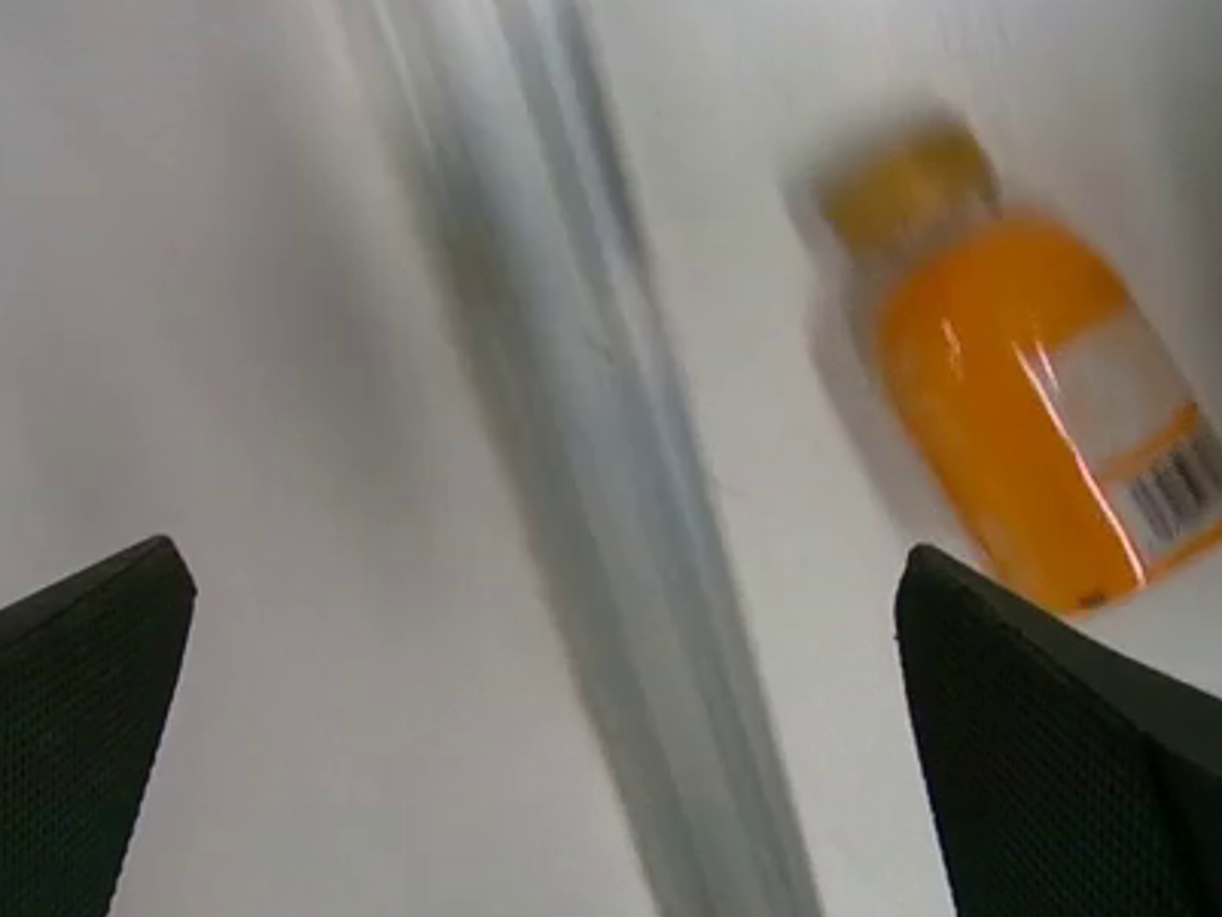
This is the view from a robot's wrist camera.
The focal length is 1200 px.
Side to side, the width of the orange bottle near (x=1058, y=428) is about 5.4 centimeters.
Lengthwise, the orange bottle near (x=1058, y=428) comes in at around 10.8 centimeters.
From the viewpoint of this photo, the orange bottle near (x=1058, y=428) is 24.9 centimeters away.
